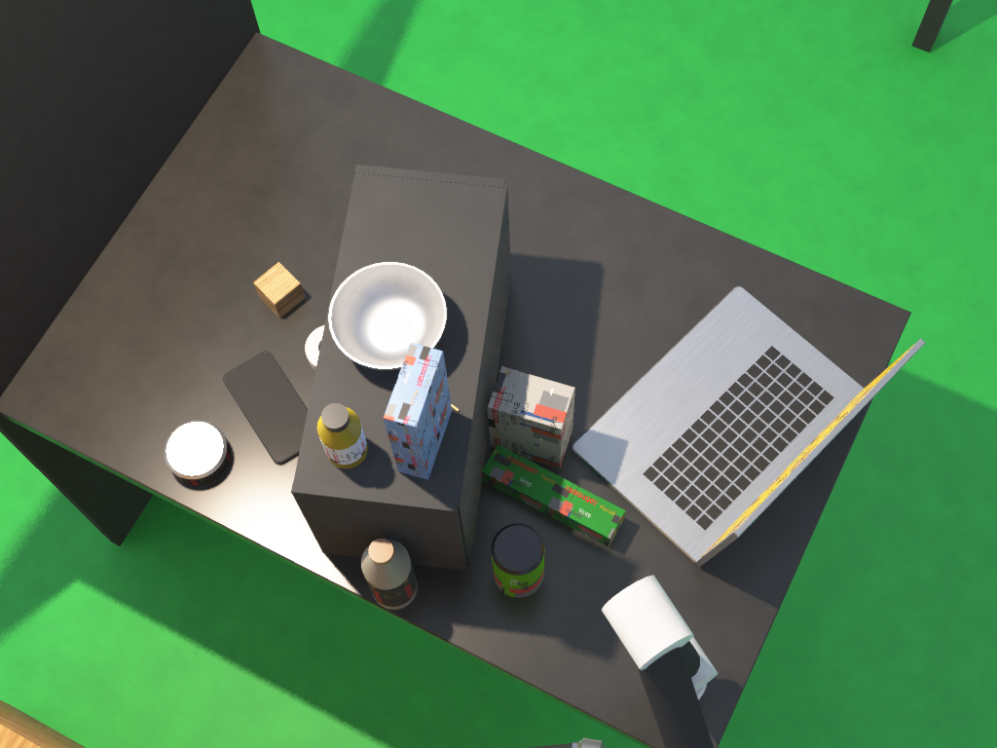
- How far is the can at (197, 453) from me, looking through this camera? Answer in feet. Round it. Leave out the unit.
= 6
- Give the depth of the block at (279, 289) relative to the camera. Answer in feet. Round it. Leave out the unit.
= 6
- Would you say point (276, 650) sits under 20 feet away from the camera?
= Yes.
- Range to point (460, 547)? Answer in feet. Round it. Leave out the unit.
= 6
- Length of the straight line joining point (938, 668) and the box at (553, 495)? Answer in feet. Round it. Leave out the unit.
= 3
